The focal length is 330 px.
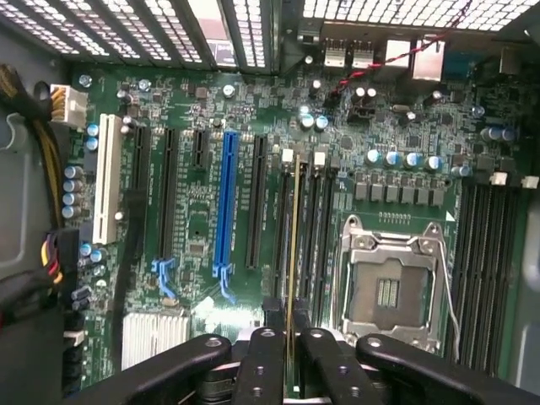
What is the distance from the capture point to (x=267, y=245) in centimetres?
23.2

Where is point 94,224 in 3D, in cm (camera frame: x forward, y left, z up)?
(23.3, 12.3, -1.2)

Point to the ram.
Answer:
[294,245]

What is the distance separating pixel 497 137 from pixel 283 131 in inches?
5.68

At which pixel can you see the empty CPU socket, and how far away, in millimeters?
(389,286), 230 millimeters

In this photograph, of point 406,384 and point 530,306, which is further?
point 530,306

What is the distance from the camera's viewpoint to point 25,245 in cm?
21.1

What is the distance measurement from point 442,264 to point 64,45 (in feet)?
0.94

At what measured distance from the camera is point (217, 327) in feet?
0.77

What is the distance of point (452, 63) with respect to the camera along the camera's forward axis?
21.8 centimetres

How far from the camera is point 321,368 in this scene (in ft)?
0.28

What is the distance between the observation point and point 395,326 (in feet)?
0.75

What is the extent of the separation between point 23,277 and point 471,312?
0.28 m

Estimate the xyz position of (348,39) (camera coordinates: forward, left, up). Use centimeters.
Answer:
(20.7, -5.0, 10.5)

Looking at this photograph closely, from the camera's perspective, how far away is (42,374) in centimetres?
19.8

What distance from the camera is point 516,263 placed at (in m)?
0.23

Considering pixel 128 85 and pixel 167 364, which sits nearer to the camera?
pixel 167 364

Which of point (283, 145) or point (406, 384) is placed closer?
point (406, 384)

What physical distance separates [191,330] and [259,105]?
16.5 centimetres
